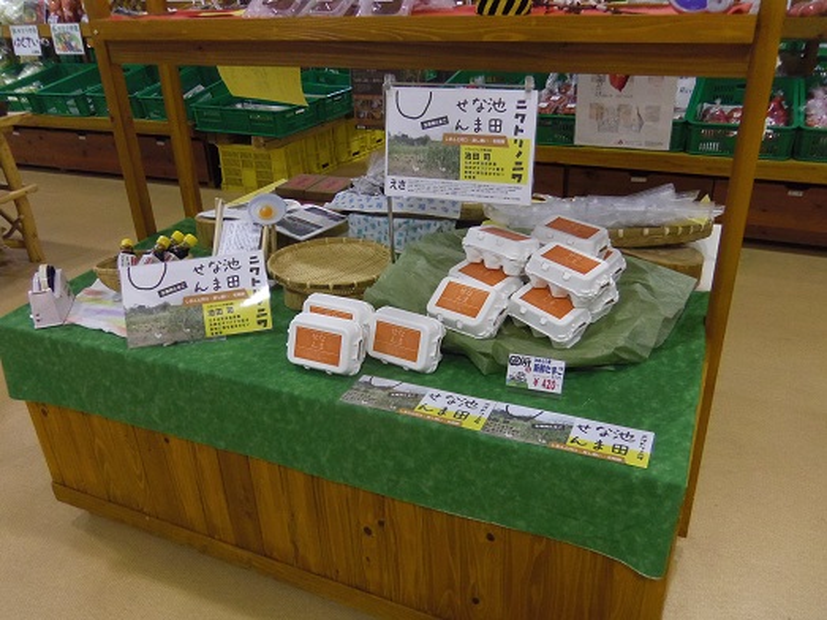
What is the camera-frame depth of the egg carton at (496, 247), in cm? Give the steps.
Edge pixels: (462, 237), (528, 259)
Physical span across the view ≈ 15.0 cm
Apparent span = sqrt((528 - 462)^2 + (259 - 237)^2) = 70 px
Focal length ≈ 670 px
Distance from the camera = focal length * physical span / apparent span = 670 * 15.0 / 70 = 143.6 cm
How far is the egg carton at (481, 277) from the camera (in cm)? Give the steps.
Edge pixels: (454, 266), (519, 289)
Physical span across the view ≈ 15.1 cm
Apparent span = sqrt((519 - 454)^2 + (289 - 266)^2) = 69 px
Distance from the camera = focal length * physical span / apparent span = 670 * 15.1 / 69 = 146.6 cm
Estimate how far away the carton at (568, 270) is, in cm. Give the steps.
Edge pixels: (531, 255), (603, 289)
Physical span across the view ≈ 15.8 cm
Apparent span = sqrt((603 - 531)^2 + (289 - 255)^2) = 80 px
Distance from the camera = focal length * physical span / apparent span = 670 * 15.8 / 80 = 132.3 cm
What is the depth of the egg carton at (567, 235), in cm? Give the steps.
Edge pixels: (534, 229), (611, 245)
Physical span across the view ≈ 17.1 cm
Apparent span = sqrt((611 - 534)^2 + (245 - 229)^2) = 79 px
Distance from the camera = focal length * physical span / apparent span = 670 * 17.1 / 79 = 145.0 cm
